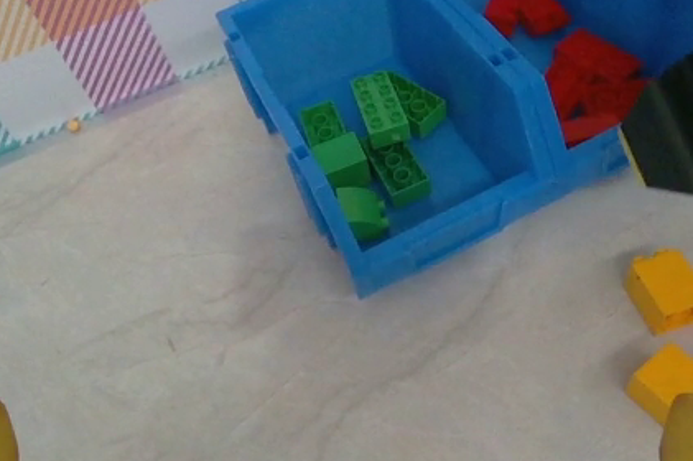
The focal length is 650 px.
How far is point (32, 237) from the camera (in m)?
0.560
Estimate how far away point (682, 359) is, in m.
0.368
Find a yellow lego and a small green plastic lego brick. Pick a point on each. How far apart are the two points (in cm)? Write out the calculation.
Yellow lego: pixel (667, 292), depth ≈ 39.4 cm
Small green plastic lego brick: pixel (386, 121), depth ≈ 49.8 cm
Gap across the image ≈ 20.1 cm
Depth gap = 49.8 - 39.4 = 10.4 cm
Total distance = √(gap across the image² + depth gap²) = √(20.1² + 10.4²) = 22.6 cm
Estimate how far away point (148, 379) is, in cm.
46.0
